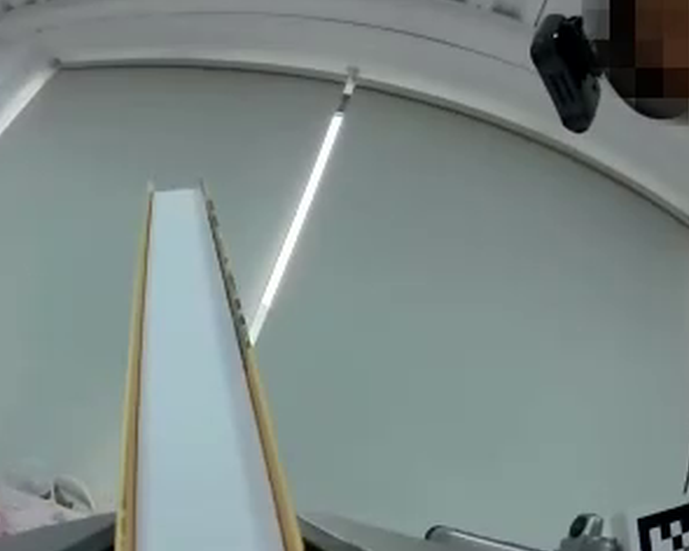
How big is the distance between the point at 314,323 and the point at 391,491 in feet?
1.722

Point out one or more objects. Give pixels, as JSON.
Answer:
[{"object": "book", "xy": [209, 503]}]

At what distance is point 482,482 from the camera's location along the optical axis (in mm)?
942

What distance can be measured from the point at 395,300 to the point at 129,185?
106.9 cm

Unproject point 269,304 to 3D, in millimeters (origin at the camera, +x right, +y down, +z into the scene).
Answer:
(-223, 87, 1068)

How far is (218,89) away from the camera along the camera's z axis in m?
1.477

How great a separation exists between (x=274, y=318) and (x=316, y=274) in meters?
0.197

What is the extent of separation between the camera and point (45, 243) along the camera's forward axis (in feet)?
3.431

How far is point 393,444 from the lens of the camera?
0.946 metres

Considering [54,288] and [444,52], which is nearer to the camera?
[54,288]

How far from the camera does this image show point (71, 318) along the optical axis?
94.5 cm

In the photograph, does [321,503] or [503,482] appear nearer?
[321,503]

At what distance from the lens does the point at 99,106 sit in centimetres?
139.4

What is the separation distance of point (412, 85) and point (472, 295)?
2.988ft

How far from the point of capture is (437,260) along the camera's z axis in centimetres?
121.5

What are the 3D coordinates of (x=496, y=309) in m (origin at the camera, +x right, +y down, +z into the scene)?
(0.485, 0.097, 1.173)

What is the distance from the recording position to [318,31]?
1446 millimetres
